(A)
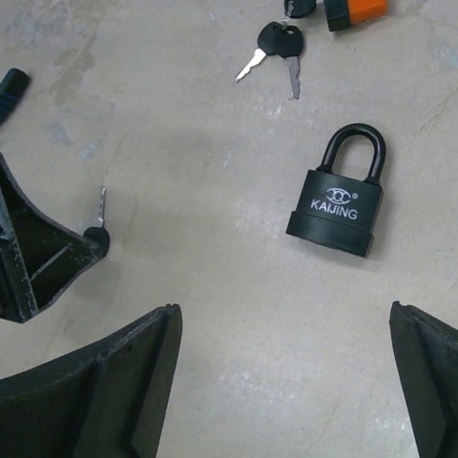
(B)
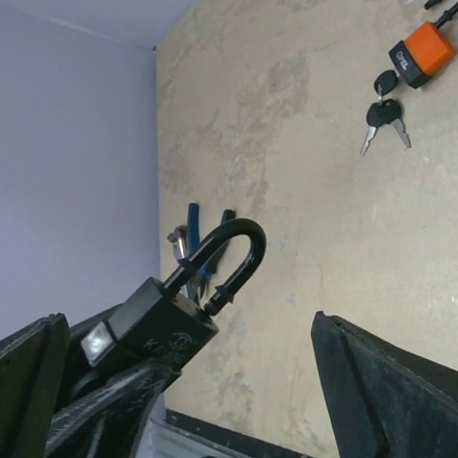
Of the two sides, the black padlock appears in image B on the left.
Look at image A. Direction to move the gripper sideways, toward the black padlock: right.
